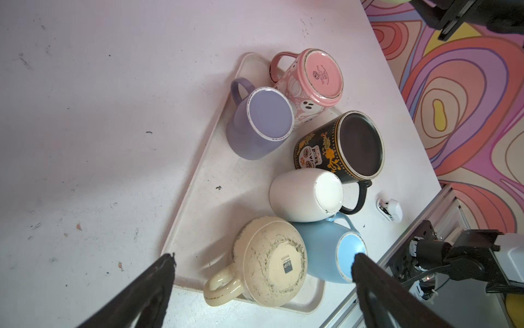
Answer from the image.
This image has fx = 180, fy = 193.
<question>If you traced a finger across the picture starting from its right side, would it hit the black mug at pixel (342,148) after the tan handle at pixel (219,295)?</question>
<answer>No</answer>
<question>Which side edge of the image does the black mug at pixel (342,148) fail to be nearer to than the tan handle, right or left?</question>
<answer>Left</answer>
